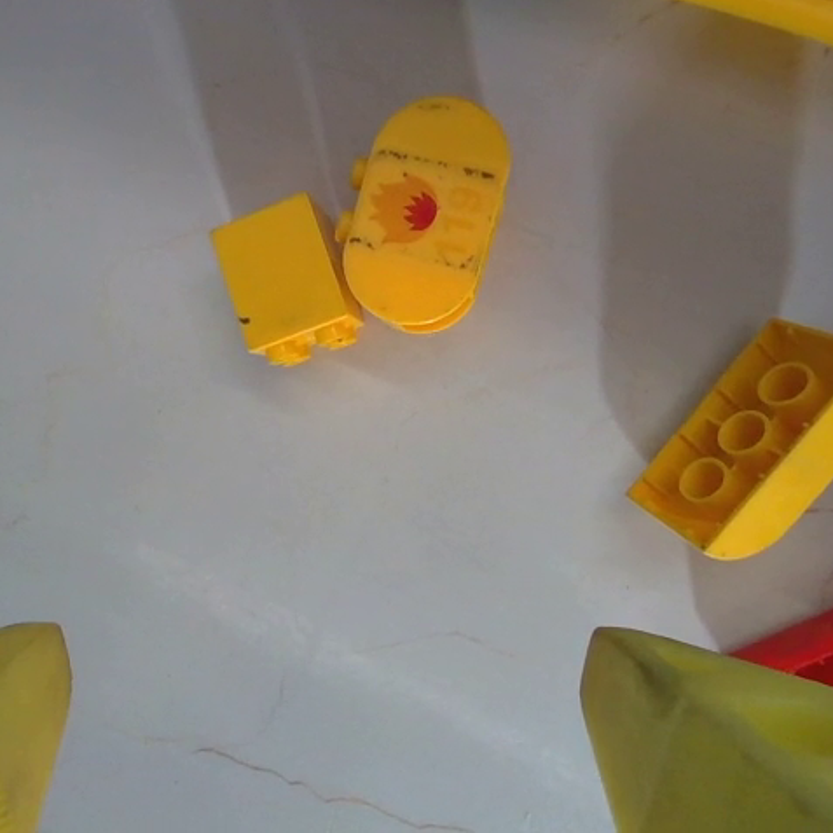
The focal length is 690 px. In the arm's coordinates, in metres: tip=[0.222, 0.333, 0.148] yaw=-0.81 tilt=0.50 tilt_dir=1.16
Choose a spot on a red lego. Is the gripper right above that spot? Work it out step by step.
Red lego: at (832, 648)
Spot straight below the gripper: (409, 513)
Error right in the image ~ 0.113 m
Error up in the image ~ -0.029 m
Image right, in the arm's axes = (cos(yaw), sin(yaw)) = (cos(-0.81), sin(-0.81)) = (0.689, -0.724)
Image up, in the arm's axes = (-sin(yaw), cos(yaw)) = (0.724, 0.689)
Move = error right * image right + error up * image up = 0.113 * (0.689, -0.724) + (-0.029) * (0.724, 0.689) = (0.057, -0.102) m
Goal = tip + move = (0.222, 0.333) + (0.057, -0.102) = (0.279, 0.231) m
Distance to move = sqrt(0.057**2 + (-0.102)**2) = 0.117 m
Lined up (within 0.02 m)? 0.117 >= 0.02, so no
